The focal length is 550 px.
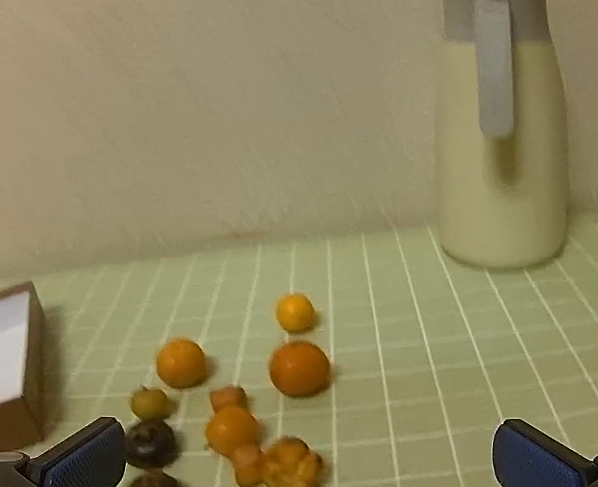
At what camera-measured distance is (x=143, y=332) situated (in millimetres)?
505

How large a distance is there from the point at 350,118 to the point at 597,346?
1.138ft

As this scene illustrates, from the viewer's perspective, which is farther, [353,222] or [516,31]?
[353,222]

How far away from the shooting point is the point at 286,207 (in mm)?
641

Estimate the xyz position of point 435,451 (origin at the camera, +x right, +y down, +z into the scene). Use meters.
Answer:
(0.086, 0.129, 0.326)

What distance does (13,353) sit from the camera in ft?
1.624

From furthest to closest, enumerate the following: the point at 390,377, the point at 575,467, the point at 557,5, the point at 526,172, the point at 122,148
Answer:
the point at 122,148 > the point at 557,5 > the point at 526,172 > the point at 390,377 > the point at 575,467

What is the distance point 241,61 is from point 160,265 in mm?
243

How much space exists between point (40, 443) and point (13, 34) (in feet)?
1.488

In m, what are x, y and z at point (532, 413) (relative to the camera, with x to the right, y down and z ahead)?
(0.157, 0.112, 0.340)

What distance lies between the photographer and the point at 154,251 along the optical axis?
0.669 m

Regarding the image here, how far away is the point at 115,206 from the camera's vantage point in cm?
64.4

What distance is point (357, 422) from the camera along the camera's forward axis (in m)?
0.363

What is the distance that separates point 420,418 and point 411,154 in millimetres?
336

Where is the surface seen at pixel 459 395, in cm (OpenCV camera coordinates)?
(11.3, 10.5, 37.2)

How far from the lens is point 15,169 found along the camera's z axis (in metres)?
0.625

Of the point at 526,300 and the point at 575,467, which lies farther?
the point at 526,300

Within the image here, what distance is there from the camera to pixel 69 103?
0.593 m

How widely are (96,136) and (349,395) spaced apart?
16.52 inches

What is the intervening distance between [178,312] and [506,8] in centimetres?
40.1

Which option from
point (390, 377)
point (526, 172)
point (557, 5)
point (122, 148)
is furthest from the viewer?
point (122, 148)

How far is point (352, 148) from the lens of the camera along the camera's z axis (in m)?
0.610
